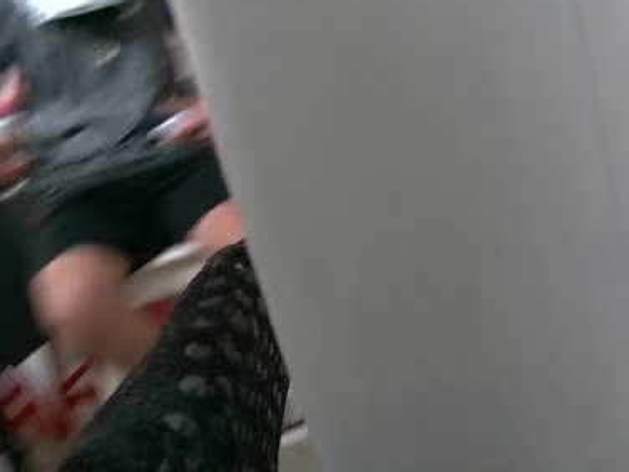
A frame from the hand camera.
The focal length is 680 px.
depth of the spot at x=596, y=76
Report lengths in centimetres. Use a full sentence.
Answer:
The depth of the spot at x=596, y=76 is 5.3 centimetres.
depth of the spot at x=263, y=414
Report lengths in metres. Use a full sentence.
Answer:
From where the picture was taken, the spot at x=263, y=414 is about 0.070 metres away.
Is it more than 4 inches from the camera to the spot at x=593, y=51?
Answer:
no
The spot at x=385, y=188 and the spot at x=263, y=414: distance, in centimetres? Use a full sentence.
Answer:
Measured point to point, the spot at x=385, y=188 and the spot at x=263, y=414 are 2.9 centimetres apart.
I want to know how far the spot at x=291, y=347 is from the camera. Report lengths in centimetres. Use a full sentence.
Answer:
The camera is separated from the spot at x=291, y=347 by 6.1 centimetres.
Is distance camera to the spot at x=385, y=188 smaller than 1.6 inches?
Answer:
no
